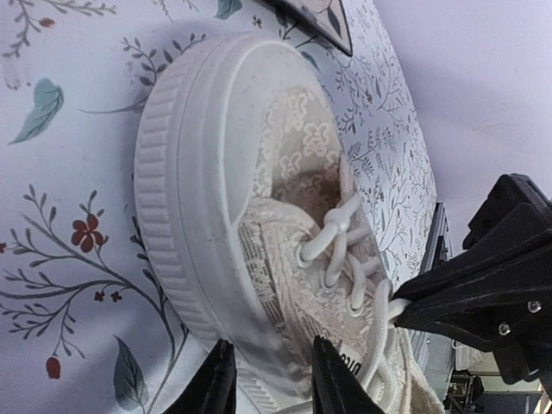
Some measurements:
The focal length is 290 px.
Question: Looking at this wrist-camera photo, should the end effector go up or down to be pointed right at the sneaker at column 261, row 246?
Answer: up

